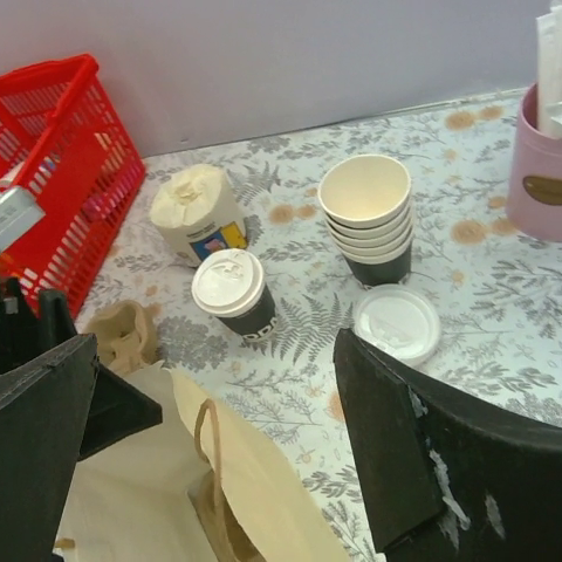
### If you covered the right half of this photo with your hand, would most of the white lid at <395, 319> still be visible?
no

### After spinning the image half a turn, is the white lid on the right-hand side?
no

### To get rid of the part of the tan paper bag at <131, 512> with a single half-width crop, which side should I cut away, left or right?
left

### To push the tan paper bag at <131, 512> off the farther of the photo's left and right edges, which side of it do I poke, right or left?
left

